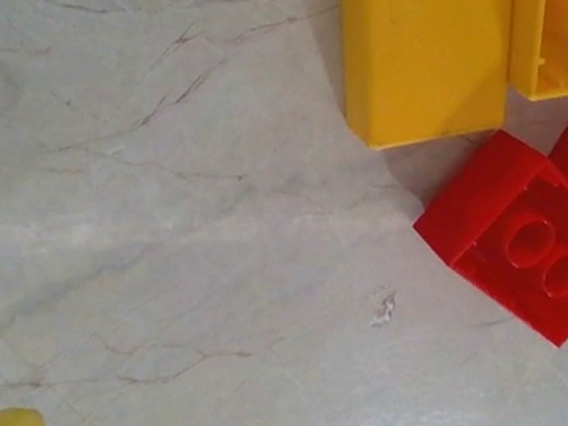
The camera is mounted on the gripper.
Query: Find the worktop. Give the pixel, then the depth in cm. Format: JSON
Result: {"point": [56, 140], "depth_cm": 13}
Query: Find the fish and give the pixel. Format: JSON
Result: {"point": null}
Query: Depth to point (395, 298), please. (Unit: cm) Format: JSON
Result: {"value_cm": 17}
